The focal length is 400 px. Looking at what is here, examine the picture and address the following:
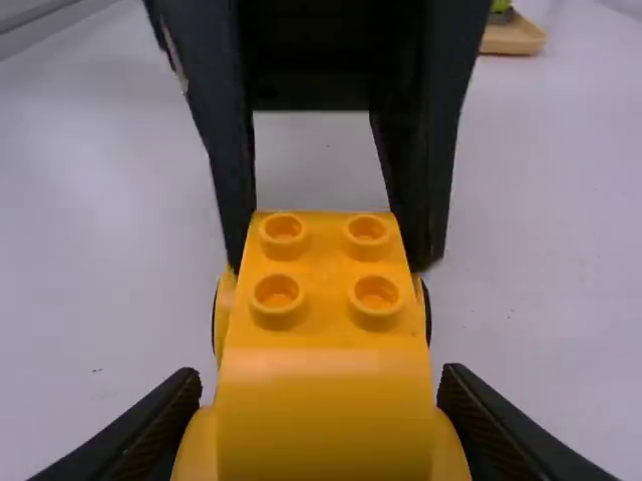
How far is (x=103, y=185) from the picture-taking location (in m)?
0.193

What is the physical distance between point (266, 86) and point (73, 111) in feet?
0.627

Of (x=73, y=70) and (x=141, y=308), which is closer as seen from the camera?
(x=141, y=308)

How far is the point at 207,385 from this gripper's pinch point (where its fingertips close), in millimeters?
41

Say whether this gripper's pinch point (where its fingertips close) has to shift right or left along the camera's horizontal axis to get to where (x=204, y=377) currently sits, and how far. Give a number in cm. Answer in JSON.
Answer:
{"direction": "left", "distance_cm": 3.6}

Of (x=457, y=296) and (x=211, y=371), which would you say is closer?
(x=211, y=371)

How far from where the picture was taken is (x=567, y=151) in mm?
226

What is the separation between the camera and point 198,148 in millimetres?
222

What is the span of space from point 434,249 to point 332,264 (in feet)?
0.100

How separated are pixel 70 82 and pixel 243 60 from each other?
285 mm

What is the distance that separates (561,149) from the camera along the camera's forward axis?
0.227 metres

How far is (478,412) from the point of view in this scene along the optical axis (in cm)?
7.3

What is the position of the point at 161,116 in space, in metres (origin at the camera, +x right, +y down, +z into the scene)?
(-0.104, -0.083, 0.252)

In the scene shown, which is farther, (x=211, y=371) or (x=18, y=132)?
(x=18, y=132)

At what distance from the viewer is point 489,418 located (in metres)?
0.069

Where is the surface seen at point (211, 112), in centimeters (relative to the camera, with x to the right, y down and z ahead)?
(-2.3, -2.8, 8.2)

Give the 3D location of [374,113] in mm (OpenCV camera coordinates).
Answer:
(18, -46, 136)

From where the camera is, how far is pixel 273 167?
20.7 cm

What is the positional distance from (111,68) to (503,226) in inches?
12.62

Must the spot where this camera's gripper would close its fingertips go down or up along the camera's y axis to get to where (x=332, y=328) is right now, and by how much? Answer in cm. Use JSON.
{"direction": "up", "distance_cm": 2.1}

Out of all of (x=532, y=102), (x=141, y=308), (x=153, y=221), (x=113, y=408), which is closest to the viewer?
(x=113, y=408)

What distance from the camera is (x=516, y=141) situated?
23.3 cm

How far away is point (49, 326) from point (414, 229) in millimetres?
123

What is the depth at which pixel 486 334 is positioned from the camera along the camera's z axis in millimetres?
131

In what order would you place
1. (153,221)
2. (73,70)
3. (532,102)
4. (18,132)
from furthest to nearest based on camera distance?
(73,70)
(532,102)
(18,132)
(153,221)

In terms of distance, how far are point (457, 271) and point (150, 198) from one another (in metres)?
0.141

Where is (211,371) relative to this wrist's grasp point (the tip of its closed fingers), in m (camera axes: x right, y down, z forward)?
(-0.035, 0.004, 0.025)
